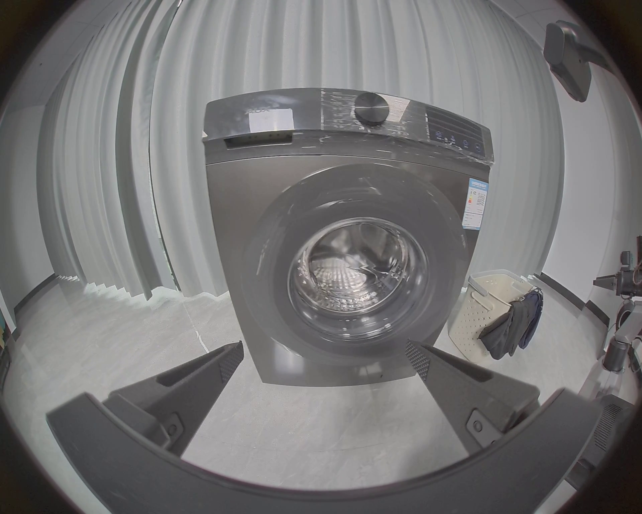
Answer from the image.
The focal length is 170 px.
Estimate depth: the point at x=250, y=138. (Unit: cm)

24.3 centimetres.

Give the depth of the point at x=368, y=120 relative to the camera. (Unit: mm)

Close to 221 millimetres.

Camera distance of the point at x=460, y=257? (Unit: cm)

It's about 29.7 centimetres away.

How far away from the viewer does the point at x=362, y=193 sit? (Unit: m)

About 0.265 metres.

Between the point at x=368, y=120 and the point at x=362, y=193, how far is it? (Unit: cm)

They're about 11.8 centimetres apart.

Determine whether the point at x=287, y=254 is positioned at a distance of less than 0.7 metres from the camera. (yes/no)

yes

